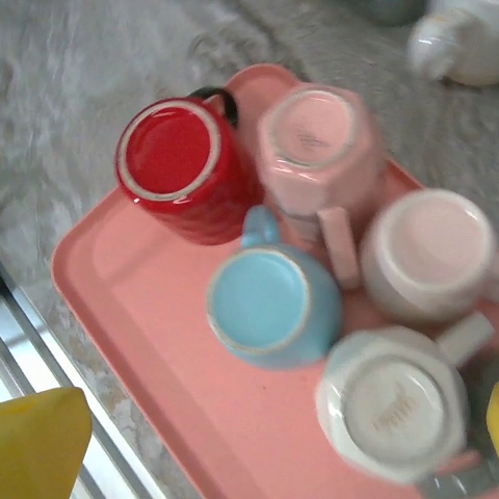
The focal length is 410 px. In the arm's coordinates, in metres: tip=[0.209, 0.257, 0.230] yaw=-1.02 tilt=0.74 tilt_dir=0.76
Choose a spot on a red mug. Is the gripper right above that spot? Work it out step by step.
Red mug: pixel (183, 165)
Spot straight below the gripper: (328, 383)
Offset right in the picture ≈ -0.089 m
Offset up in the picture ≈ 0.132 m
Picture right, in the arm's axes = (cos(yaw), sin(yaw)) = (cos(-1.02), sin(-1.02)) = (0.523, -0.852)
Picture up, in the arm's axes = (-sin(yaw), cos(yaw)) = (0.852, 0.523)
Move = offset right × picture right + offset up × picture up = -0.089 × (0.523, -0.852) + 0.132 × (0.852, 0.523) = (0.066, 0.145) m
Goal = tip + move = (0.209, 0.257) + (0.066, 0.145) = (0.275, 0.402) m
Length of the move = √(0.066² + 0.145²) = 0.159 m
Lined up (within 0.02 m)? 0.159 ≥ 0.02, so no
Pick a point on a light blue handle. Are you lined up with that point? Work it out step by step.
Light blue handle: pixel (259, 228)
Spot straight below the gripper: (328, 383)
Offset right in the picture ≈ -0.040 m
Offset up in the picture ≈ 0.088 m
Picture right, in the arm's axes = (cos(yaw), sin(yaw)) = (cos(-1.02), sin(-1.02)) = (0.523, -0.852)
Picture up, in the arm's axes = (-sin(yaw), cos(yaw)) = (0.852, 0.523)
Move = offset right × picture right + offset up × picture up = -0.040 × (0.523, -0.852) + 0.088 × (0.852, 0.523) = (0.054, 0.080) m
Goal = tip + move = (0.209, 0.257) + (0.054, 0.080) = (0.263, 0.337) m
Length of the move = √(0.054² + 0.080²) = 0.097 m
Lined up (within 0.02 m)? 0.097 ≥ 0.02, so no
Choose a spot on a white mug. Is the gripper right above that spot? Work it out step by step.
White mug: pixel (474, 42)
Spot straight below the gripper: (328, 383)
Offset right in the picture ≈ 0.102 m
Offset up in the picture ≈ 0.212 m
Picture right, in the arm's axes = (cos(yaw), sin(yaw)) = (cos(-1.02), sin(-1.02)) = (0.523, -0.852)
Picture up, in the arm's axes = (-sin(yaw), cos(yaw)) = (0.852, 0.523)
Move = offset right × picture right + offset up × picture up = 0.102 × (0.523, -0.852) + 0.212 × (0.852, 0.523) = (0.234, 0.024) m
Goal = tip + move = (0.209, 0.257) + (0.234, 0.024) = (0.443, 0.281) m
Length of the move = √(0.234² + 0.024²) = 0.235 m
Lined up (within 0.02 m)? 0.235 ≥ 0.02, so no
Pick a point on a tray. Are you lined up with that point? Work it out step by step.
Tray: pixel (238, 425)
Spot straight below the gripper: (328, 383)
Offset right in the picture ≈ -0.077 m
Offset up in the picture ≈ -0.034 m
Picture right, in the arm's axes = (cos(yaw), sin(yaw)) = (cos(-1.02), sin(-1.02)) = (0.523, -0.852)
Picture up, in the arm's axes = (-sin(yaw), cos(yaw)) = (0.852, 0.523)
Move = offset right × picture right + offset up × picture up = -0.077 × (0.523, -0.852) + (-0.034) × (0.852, 0.523) = (-0.069, 0.048) m
Goal = tip + move = (0.209, 0.257) + (-0.069, 0.048) = (0.140, 0.305) m
Length of the move = √((-0.069)² + 0.048²) = 0.084 m
Lined up (within 0.02 m)? 0.084 ≥ 0.02, so no
